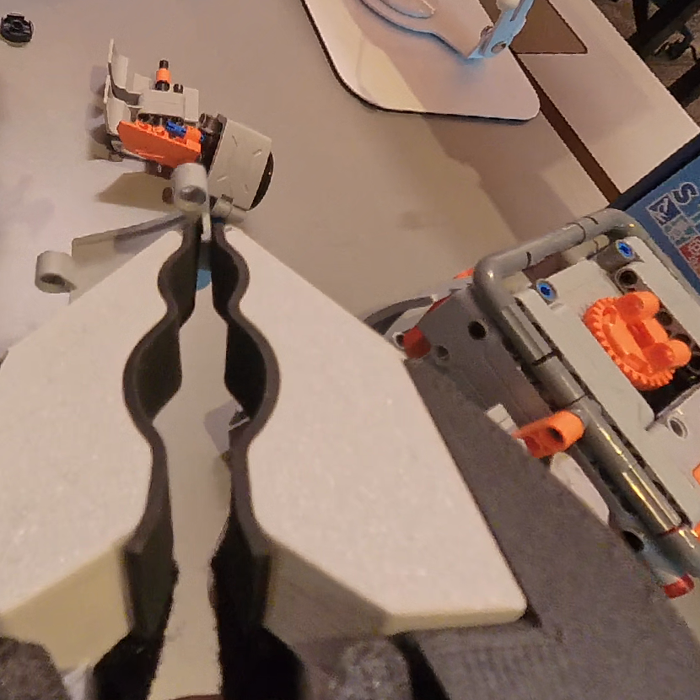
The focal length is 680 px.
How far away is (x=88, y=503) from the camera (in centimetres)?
7.1

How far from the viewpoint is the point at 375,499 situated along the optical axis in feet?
0.258

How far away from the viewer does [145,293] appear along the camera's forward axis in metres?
0.103

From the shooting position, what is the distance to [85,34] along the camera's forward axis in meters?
0.320

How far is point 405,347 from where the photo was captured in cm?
23.4
